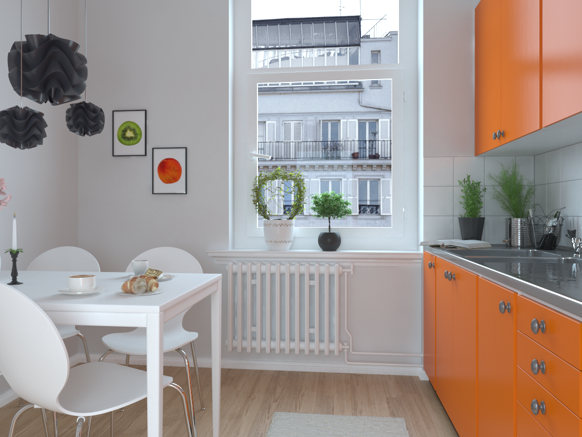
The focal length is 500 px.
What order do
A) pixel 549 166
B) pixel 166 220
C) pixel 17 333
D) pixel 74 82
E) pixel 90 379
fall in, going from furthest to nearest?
pixel 166 220
pixel 549 166
pixel 74 82
pixel 90 379
pixel 17 333

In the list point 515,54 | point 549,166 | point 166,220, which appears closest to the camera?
point 515,54

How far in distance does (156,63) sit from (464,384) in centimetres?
278

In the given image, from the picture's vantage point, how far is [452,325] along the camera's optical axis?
238cm

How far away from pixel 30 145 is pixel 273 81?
6.65ft

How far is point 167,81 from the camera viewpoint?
351 cm

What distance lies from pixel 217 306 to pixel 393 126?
73.3 inches

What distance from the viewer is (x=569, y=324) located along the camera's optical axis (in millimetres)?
1159

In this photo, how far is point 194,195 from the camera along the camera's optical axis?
3.48 meters

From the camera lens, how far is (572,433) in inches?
45.0

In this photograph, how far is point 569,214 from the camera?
104 inches

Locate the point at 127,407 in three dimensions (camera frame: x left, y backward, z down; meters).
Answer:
(0.81, -2.75, 1.06)

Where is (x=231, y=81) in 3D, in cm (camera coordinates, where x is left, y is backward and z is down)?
(31, -352, -92)

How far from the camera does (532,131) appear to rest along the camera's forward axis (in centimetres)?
220

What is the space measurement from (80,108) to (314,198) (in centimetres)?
165

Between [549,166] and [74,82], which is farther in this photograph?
[549,166]

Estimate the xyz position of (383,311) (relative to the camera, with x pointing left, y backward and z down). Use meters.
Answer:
(-0.71, -3.32, 0.65)

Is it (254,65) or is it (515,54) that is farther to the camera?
(254,65)

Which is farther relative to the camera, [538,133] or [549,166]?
[549,166]

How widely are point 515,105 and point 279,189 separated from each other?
1.66m

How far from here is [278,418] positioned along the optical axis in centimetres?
258

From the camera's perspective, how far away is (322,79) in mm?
3529

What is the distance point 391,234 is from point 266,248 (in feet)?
2.87
